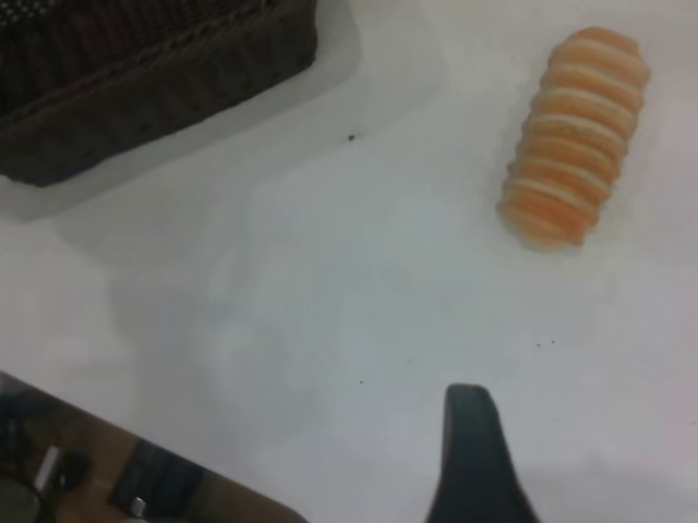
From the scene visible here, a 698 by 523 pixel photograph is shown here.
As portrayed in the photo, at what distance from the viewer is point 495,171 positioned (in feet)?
1.46

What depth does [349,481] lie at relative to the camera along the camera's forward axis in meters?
0.40

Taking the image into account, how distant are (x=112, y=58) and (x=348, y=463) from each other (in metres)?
0.34

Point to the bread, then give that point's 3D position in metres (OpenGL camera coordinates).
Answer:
[572, 137], at (0.136, 0.077, -0.398)

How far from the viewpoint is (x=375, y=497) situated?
39.6cm

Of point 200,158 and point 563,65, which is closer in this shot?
point 563,65

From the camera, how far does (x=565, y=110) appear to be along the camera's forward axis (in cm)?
40.5

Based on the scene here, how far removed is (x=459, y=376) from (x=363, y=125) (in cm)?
18.9

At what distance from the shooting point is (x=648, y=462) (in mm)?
375

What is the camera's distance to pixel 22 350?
1.534ft

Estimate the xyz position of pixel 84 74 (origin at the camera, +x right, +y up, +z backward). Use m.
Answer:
(-0.189, 0.141, -0.488)

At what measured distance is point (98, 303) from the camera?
0.47 meters

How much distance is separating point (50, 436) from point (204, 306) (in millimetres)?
1158

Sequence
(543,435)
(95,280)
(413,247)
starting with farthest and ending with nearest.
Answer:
1. (95,280)
2. (413,247)
3. (543,435)

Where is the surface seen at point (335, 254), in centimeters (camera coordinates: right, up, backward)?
(-0.6, 0.9, -44.7)

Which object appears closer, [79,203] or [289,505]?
[289,505]

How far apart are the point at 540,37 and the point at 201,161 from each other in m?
0.26

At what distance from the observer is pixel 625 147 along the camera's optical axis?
40.7 cm
